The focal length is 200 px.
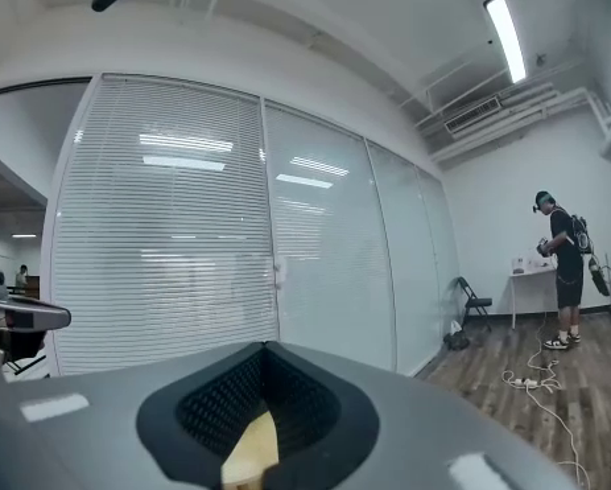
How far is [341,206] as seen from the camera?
4.882 feet

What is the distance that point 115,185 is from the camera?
0.67m

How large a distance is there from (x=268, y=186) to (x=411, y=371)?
2112 millimetres

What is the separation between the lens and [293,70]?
156.2cm

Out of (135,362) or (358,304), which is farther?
(358,304)

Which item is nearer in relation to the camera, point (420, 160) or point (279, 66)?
point (279, 66)

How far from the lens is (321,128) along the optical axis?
158.2 cm

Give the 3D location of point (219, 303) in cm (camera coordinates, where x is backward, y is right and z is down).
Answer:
(-88.5, -40.9, 28.7)

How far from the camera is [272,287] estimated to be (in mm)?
1059

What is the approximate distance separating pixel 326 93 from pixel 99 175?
80.37 inches

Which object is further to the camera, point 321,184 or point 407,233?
point 407,233

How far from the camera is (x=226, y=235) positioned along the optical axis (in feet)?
3.17

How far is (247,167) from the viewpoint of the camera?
3.645 feet

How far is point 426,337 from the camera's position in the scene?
1987 millimetres

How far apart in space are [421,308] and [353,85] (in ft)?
8.79

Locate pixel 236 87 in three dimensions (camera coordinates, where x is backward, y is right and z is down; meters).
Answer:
(-1.144, -0.439, -1.128)

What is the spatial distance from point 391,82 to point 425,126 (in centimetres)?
106.6

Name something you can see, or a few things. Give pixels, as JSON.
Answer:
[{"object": "person", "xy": [560, 266]}]
